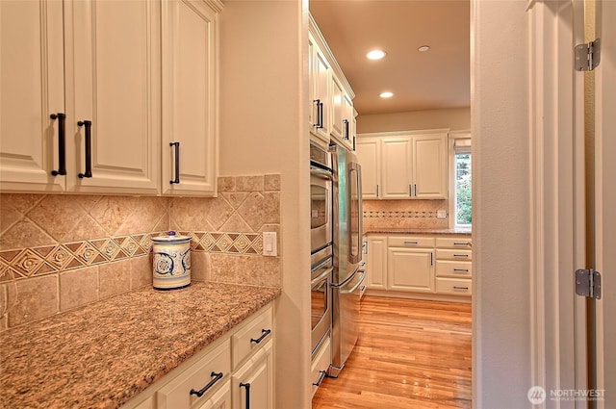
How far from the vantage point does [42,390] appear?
689mm

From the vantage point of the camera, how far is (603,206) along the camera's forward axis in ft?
3.51

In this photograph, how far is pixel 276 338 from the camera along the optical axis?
5.10 feet

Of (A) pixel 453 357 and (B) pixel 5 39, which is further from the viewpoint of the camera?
(A) pixel 453 357

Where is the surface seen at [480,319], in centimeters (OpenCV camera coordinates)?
(72, 48, 129)

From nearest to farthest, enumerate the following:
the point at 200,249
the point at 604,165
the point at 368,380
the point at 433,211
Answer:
the point at 604,165 → the point at 200,249 → the point at 368,380 → the point at 433,211

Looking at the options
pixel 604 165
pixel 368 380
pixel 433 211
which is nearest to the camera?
pixel 604 165

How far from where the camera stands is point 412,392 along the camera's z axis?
84.0 inches

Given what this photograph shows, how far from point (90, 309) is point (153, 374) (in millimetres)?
638

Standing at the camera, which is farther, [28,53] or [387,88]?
[387,88]

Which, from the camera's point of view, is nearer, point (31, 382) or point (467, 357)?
point (31, 382)

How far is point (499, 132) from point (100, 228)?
5.65 ft

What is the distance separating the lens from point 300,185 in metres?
1.50

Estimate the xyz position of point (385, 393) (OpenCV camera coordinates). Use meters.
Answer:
(0.53, 1.29, 2.12)

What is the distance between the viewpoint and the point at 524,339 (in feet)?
4.05

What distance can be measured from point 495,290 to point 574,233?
348 millimetres

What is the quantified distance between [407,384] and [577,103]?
2.00 meters

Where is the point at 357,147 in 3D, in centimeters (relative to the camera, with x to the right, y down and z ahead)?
(75, -86, 468)

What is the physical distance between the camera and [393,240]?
4.22m

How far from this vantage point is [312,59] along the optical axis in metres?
1.99

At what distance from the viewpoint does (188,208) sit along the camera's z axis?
65.9 inches

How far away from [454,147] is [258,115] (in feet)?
12.7

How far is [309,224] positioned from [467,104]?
3884 mm
